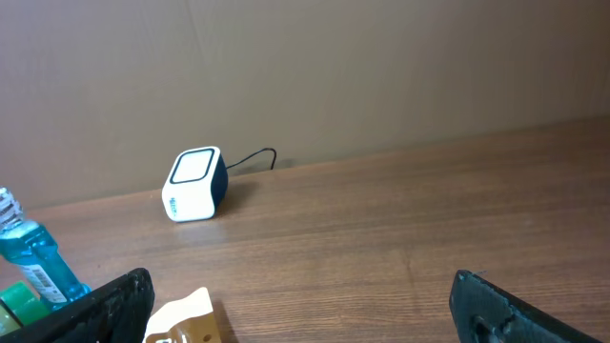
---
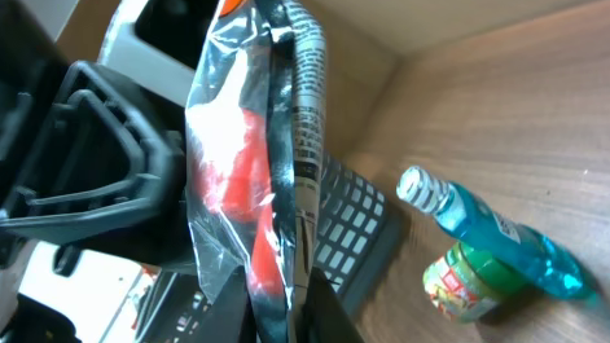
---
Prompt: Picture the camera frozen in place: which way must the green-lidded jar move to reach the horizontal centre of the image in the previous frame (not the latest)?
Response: Right.

